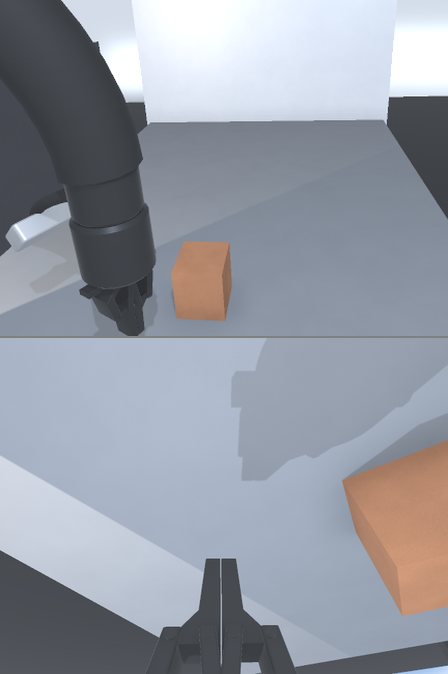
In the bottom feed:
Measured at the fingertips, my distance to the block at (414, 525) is 4.1 inches.
